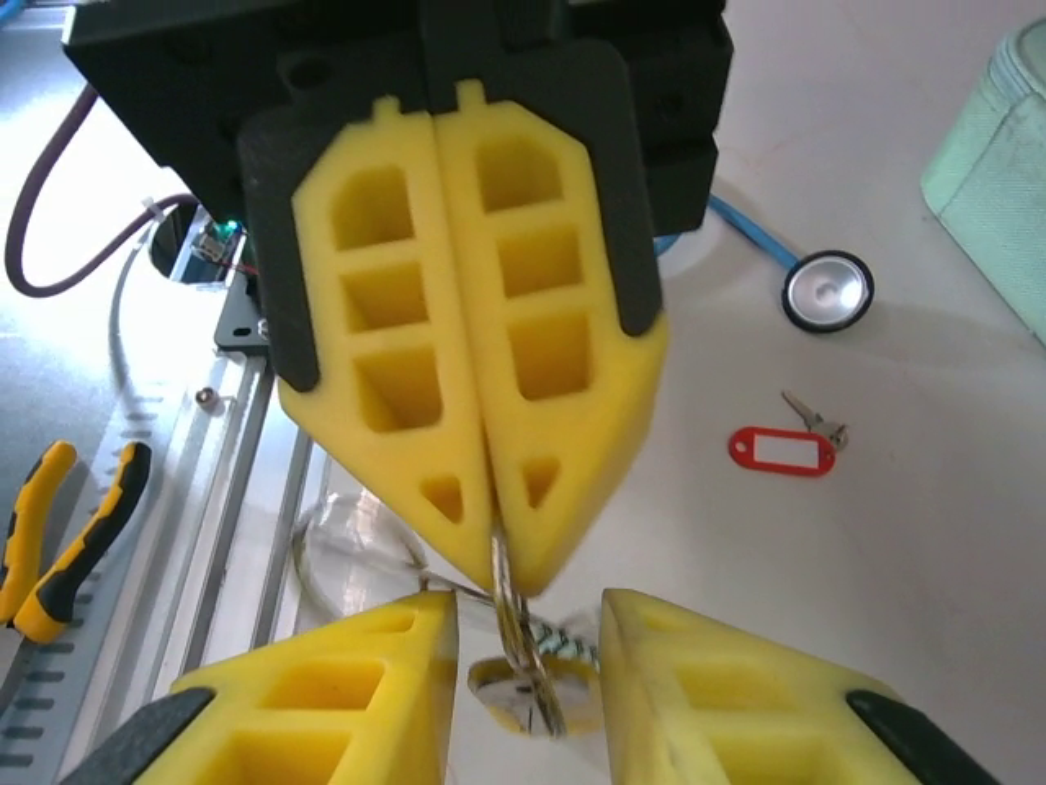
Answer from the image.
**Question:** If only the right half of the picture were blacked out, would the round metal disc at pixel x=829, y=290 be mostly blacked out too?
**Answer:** yes

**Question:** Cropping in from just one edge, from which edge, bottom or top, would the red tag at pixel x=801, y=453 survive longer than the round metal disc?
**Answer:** top

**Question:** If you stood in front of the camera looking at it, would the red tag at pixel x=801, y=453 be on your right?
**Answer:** no

